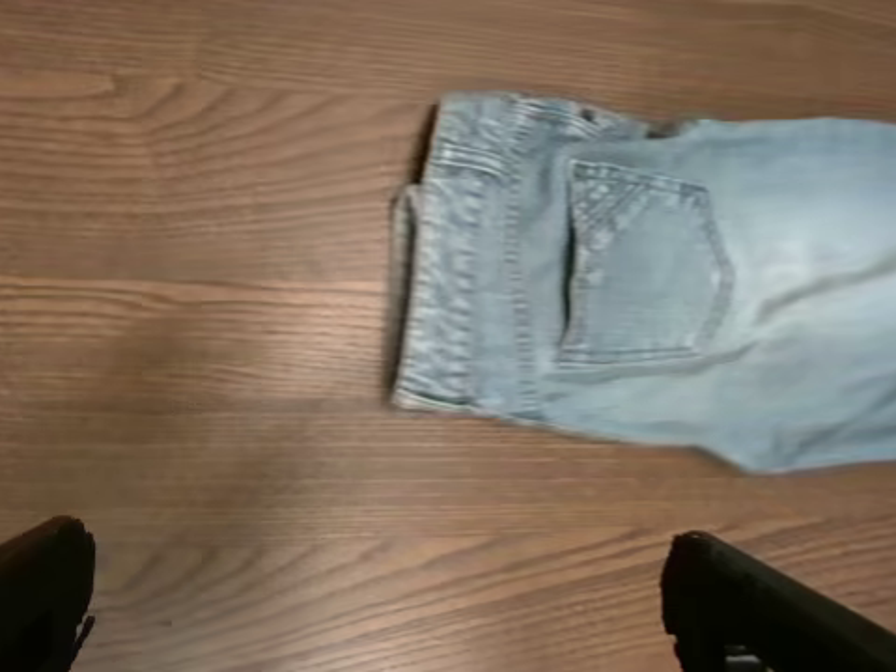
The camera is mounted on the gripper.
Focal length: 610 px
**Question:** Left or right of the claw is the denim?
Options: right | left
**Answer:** right

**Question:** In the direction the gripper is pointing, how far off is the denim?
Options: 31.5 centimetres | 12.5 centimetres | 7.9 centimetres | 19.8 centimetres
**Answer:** 31.5 centimetres

